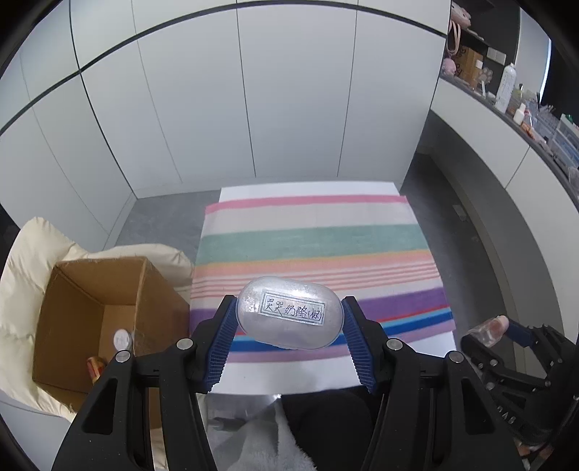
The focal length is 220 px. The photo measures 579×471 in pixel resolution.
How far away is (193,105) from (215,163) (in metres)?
0.365

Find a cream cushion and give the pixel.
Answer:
(28, 261)

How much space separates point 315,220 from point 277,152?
69.4cm

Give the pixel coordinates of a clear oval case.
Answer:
(289, 313)

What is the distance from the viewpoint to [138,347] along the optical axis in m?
0.226

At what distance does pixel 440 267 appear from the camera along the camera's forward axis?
3.191 feet

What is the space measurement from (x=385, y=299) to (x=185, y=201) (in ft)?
4.085

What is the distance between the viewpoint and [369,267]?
481 mm

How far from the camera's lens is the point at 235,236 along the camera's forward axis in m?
0.536

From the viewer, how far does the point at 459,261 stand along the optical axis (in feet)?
3.243

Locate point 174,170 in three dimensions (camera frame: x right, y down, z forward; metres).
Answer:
(-0.674, -0.446, 1.152)

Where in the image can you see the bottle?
(488,328)

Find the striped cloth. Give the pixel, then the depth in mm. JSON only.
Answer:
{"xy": [318, 253], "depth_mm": 505}

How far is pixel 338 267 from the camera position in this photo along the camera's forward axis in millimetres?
485

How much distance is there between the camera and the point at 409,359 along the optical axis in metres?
0.063

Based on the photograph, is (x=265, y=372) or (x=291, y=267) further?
(x=291, y=267)

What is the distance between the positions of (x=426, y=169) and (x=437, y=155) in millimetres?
251

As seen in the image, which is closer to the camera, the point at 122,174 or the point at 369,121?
the point at 369,121

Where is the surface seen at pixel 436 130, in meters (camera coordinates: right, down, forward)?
(1.258, -0.971, 1.398)

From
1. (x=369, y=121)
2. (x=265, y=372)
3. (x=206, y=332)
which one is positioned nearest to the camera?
(x=206, y=332)

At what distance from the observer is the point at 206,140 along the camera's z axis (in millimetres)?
1009

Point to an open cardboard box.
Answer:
(101,319)

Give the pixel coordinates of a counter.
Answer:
(482,124)
